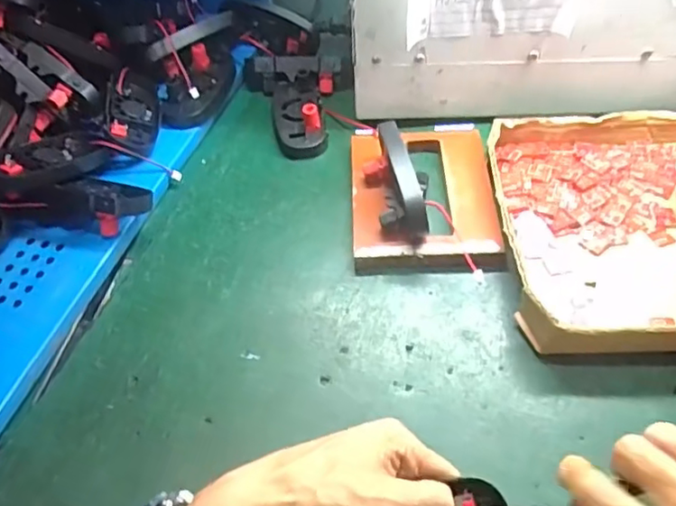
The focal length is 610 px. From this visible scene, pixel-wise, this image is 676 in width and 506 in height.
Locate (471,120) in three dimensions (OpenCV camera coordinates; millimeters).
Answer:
(129, -128, 591)

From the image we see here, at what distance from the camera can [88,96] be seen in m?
0.580

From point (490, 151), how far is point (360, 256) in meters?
0.154

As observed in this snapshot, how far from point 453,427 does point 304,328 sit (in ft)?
0.432

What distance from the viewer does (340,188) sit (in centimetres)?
55.8

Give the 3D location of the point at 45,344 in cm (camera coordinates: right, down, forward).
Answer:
(-21.9, 6.8, 45.7)

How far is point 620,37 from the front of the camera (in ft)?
1.717

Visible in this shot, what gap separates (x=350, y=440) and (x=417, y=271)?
0.190m

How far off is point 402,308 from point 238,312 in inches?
5.10

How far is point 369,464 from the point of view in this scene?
1.057ft

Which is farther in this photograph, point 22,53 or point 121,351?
point 22,53

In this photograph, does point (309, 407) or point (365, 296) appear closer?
point (309, 407)

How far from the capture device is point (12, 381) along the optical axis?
1.443 ft

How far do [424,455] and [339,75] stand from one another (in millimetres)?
416

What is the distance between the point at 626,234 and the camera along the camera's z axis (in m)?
0.498

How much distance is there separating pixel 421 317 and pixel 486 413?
0.087 meters

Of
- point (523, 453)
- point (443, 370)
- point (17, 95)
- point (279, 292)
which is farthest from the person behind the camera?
point (17, 95)

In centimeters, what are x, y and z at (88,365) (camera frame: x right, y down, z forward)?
(-18.7, 8.5, 45.9)

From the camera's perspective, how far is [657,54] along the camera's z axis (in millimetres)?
535

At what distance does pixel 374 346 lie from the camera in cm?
45.5

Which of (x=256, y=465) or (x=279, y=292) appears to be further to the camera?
(x=279, y=292)

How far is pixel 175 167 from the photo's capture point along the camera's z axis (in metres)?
0.577

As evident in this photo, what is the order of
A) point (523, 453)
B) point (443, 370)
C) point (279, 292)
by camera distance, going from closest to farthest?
point (523, 453), point (443, 370), point (279, 292)
